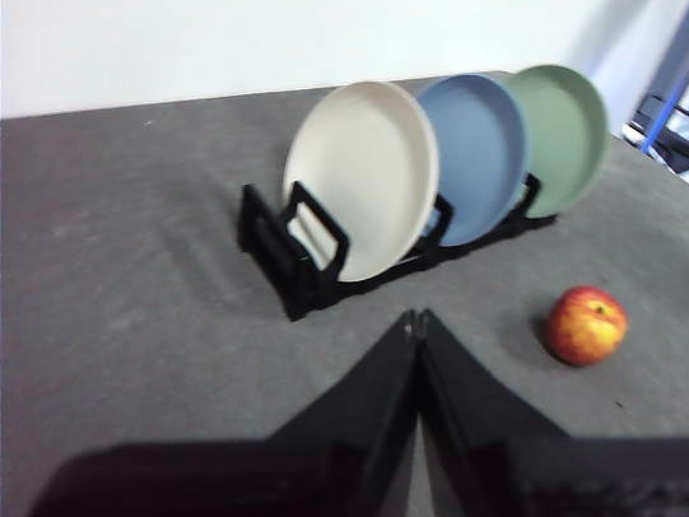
Question: is the apple over 5.9 in wide
(A) Yes
(B) No
Answer: B

Question: Give the depth of the plate rack relative to the camera.
(A) 87.9 in
(B) 54.3 in
(C) 33.6 in
(D) 20.7 in
Answer: D

